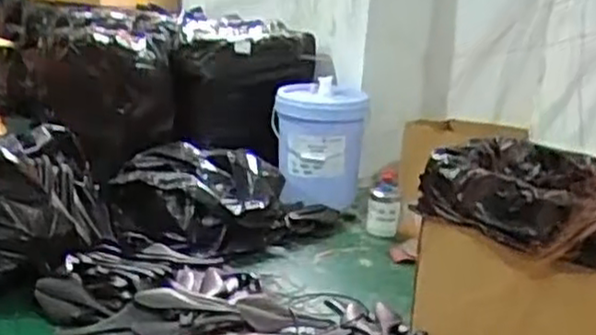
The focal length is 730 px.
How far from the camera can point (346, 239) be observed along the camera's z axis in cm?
203.3

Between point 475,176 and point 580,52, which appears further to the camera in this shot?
point 580,52

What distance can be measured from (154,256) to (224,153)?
1.375 feet

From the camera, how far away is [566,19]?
1.66 m

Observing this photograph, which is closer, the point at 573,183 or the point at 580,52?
the point at 573,183

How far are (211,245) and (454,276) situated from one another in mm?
715

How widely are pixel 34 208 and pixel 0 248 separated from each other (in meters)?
0.11

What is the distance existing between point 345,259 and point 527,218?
72.6 cm

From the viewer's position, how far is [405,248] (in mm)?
1910

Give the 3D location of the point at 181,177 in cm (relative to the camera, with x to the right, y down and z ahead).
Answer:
(-30.7, 2.6, 191.8)

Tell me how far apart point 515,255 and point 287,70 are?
117.4cm

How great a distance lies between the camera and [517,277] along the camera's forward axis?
1303 mm

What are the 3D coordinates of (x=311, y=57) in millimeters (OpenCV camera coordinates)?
(40, -325, 2181)

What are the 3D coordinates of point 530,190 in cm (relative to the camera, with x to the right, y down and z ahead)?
(40.0, 4.1, 127.3)

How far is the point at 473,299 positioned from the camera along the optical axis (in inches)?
53.28

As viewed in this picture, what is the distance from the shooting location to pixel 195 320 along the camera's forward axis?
1.48 m

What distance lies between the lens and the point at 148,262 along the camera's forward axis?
1.59 meters

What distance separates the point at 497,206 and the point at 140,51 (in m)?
1.21

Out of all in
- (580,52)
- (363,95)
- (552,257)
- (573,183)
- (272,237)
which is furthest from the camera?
(363,95)

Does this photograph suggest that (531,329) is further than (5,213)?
No

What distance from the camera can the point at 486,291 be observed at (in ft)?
4.37

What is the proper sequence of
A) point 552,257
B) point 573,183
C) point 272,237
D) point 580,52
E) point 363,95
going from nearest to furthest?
point 552,257 < point 573,183 < point 580,52 < point 272,237 < point 363,95

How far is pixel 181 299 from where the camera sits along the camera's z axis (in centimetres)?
150.2
